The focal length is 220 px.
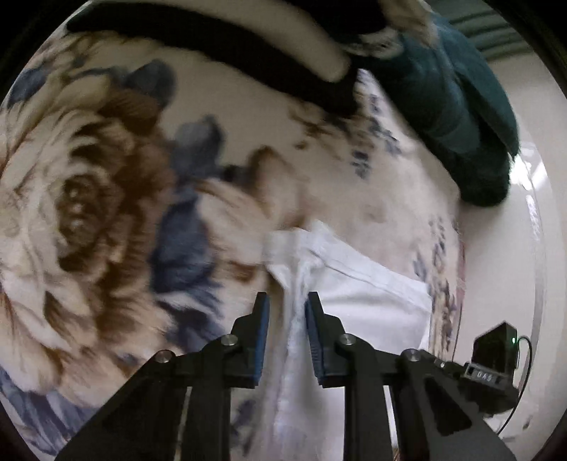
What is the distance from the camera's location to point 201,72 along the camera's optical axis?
0.449 feet

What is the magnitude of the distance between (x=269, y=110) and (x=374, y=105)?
0.22 m

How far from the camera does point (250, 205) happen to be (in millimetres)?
158

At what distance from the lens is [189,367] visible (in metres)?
0.07

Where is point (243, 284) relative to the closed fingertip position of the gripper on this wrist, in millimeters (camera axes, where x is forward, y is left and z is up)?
(13, 29, 5)

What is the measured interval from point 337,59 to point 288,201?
0.17 m

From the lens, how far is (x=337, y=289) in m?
0.17

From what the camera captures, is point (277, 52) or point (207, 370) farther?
point (277, 52)

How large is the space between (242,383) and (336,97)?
28.4cm

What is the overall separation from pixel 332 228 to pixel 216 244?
11.3cm

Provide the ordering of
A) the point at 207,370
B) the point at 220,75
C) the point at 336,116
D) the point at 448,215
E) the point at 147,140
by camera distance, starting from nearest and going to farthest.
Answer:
1. the point at 207,370
2. the point at 147,140
3. the point at 220,75
4. the point at 336,116
5. the point at 448,215

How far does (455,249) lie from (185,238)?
25.45 inches

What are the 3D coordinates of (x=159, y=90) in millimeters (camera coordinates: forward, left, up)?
(116, 97, 114)

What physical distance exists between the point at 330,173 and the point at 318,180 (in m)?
0.02

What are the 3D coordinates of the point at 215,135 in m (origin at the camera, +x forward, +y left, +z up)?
(0.146, 0.053, 0.079)

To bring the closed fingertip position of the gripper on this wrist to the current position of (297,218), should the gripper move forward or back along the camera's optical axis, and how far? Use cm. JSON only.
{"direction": "forward", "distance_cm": 5.0}

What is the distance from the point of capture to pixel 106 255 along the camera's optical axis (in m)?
0.10

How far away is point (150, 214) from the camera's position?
11.6cm

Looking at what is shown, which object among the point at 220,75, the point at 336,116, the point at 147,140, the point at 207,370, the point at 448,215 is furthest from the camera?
the point at 448,215

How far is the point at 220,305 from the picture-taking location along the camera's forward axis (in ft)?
0.44

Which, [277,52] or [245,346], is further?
[277,52]

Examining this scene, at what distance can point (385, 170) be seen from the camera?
0.927 ft

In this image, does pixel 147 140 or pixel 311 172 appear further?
pixel 311 172

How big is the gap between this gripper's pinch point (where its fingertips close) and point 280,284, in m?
0.02

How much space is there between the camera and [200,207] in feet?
0.45

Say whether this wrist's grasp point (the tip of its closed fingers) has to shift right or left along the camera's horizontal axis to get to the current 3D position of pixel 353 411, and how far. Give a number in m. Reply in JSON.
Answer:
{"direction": "right", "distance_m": 0.019}

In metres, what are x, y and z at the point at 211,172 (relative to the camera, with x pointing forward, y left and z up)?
(0.142, 0.053, 0.048)
